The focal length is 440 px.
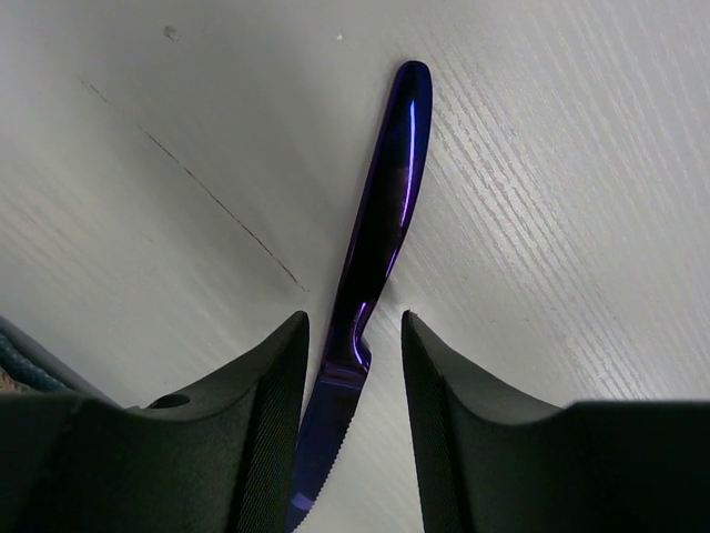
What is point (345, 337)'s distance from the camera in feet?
0.522

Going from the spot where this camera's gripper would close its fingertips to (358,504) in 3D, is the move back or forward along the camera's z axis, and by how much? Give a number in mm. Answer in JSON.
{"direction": "forward", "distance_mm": 45}

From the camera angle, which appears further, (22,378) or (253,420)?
(22,378)

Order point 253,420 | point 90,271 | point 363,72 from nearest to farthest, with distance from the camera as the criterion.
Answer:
point 253,420 → point 363,72 → point 90,271

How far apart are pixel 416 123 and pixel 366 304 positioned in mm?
63

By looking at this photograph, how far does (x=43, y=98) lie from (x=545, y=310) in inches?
6.96

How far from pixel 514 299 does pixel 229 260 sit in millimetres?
101

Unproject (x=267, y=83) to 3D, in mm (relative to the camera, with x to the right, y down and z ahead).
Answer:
(-27, -54, 127)

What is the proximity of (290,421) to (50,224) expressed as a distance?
0.342 ft

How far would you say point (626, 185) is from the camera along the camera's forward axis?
0.142m

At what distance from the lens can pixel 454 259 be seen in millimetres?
150

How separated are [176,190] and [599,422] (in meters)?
0.135

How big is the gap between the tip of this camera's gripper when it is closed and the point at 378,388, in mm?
37

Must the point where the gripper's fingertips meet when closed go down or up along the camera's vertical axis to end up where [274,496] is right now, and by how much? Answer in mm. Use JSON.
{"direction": "down", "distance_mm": 31}

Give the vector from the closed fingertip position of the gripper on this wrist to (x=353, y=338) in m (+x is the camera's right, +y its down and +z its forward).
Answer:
(-0.001, 0.008, 0.010)

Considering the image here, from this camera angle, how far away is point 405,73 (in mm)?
124

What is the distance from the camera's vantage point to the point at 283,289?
0.500 ft

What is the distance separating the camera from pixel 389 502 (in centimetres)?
19.4

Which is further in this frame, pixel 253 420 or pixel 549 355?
pixel 549 355

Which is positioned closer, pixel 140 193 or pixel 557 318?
pixel 140 193

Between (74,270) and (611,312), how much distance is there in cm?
19.2

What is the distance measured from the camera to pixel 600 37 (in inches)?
4.89

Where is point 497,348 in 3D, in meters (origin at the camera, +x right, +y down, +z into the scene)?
(0.052, 0.030, 0.164)

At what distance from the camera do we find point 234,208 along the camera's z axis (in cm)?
14.0

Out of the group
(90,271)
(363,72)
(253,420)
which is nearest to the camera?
(253,420)

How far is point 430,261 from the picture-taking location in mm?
150

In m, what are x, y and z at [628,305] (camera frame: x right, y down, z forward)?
(0.099, 0.013, 0.159)
